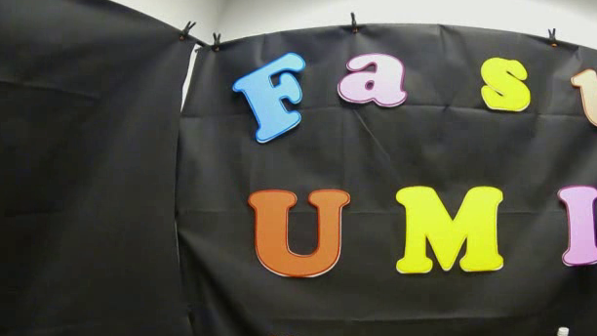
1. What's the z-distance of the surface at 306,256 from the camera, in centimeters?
90
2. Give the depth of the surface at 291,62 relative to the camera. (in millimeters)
1062
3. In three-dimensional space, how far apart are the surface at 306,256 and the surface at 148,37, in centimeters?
102
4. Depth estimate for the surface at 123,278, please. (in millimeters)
774
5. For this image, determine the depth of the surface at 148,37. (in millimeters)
926
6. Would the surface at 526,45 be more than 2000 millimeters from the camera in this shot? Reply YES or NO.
NO.
